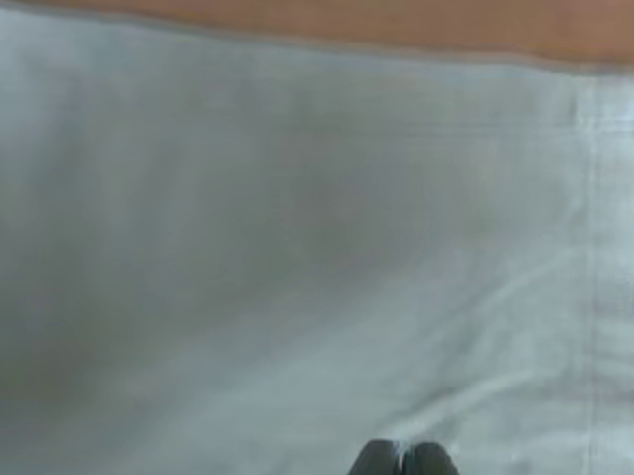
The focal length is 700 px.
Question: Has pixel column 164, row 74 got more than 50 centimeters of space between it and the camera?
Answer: nope

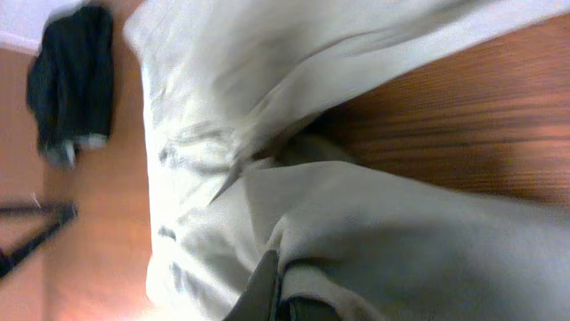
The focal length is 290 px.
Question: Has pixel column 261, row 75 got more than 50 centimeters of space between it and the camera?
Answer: nope

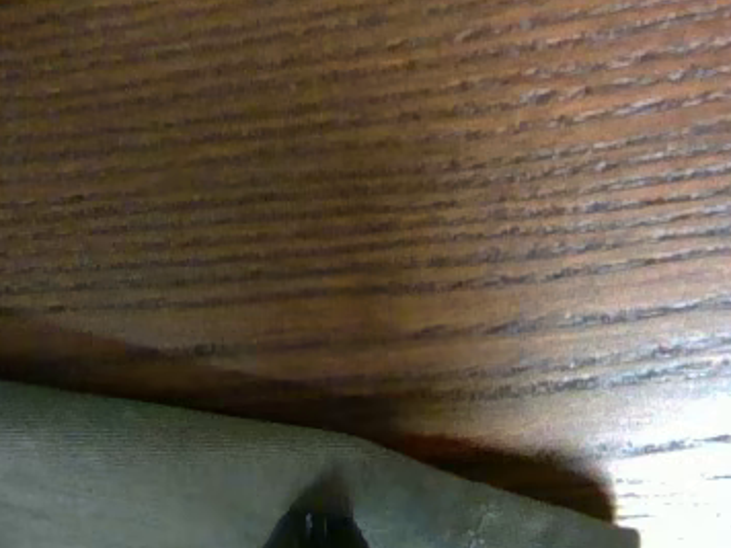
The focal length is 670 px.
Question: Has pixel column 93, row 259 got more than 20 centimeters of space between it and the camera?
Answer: nope

